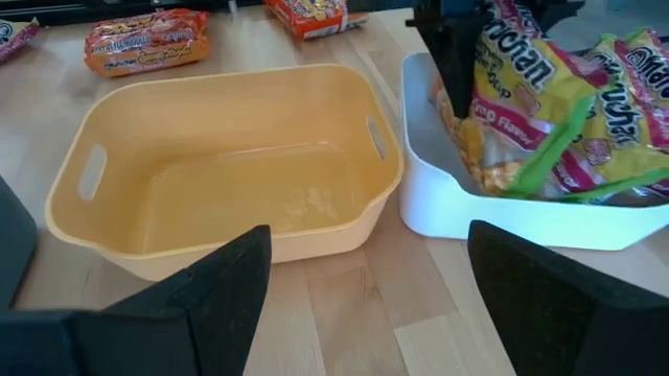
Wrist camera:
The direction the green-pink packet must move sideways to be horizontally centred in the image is left.
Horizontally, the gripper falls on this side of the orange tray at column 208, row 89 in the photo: right
